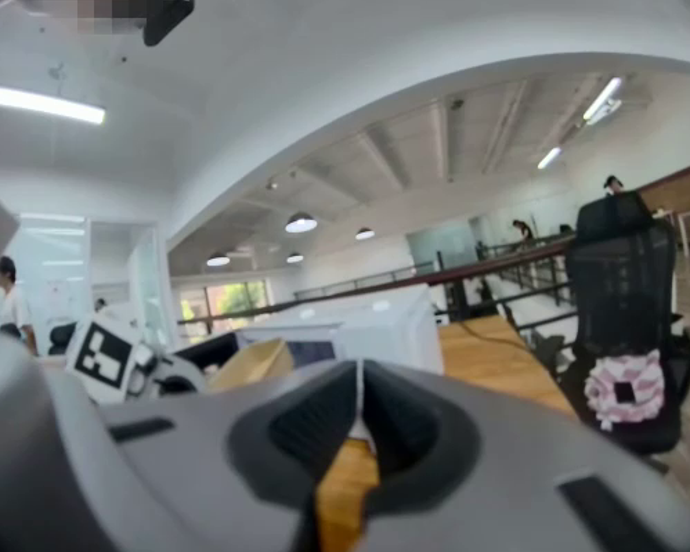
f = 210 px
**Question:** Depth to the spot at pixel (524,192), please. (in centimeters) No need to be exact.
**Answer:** 365 centimeters from the camera.

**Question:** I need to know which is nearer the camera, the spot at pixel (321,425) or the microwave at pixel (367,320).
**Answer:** The spot at pixel (321,425) is in front.

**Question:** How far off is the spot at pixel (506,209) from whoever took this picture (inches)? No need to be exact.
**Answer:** It's roughly 154 inches from the lens.

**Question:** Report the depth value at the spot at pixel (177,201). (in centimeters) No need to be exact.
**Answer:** Looks like 235 centimeters.

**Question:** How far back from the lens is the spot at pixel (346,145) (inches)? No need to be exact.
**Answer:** I'd say 135 inches.

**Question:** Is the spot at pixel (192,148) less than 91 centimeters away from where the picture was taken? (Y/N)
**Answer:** N.

